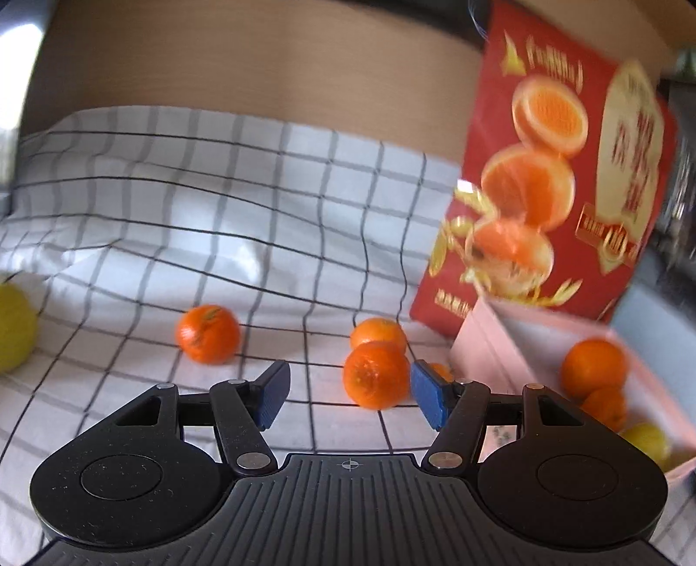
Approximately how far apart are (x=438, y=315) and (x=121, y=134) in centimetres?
37.3

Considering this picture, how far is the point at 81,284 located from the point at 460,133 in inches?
15.19

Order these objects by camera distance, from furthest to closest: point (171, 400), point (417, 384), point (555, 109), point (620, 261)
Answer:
point (620, 261)
point (555, 109)
point (417, 384)
point (171, 400)

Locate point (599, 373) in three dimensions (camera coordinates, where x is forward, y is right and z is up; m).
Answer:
(0.222, 0.227, -0.078)

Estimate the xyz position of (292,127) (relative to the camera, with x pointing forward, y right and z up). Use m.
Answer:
(0.277, -0.052, 0.150)

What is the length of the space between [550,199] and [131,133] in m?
0.400

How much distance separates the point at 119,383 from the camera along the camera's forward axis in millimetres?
164

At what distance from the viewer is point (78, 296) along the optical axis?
195 millimetres

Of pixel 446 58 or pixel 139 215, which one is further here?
pixel 446 58

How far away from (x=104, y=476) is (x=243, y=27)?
0.340 metres

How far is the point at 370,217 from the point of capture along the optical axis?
32.6 cm

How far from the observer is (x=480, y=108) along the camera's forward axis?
233 millimetres

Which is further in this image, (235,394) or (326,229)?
(326,229)

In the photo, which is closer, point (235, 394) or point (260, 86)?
point (235, 394)

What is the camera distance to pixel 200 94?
24.8 cm

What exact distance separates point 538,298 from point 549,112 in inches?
6.74

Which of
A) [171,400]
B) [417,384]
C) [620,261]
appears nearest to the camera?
[171,400]

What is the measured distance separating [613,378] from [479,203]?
209mm

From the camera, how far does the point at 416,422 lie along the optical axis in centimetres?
20.6

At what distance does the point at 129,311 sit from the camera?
0.214 m

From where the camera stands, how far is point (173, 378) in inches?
7.26

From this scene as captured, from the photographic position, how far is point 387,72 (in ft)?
0.869

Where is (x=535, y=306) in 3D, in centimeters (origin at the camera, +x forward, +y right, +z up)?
(26.7, 17.4, -1.8)
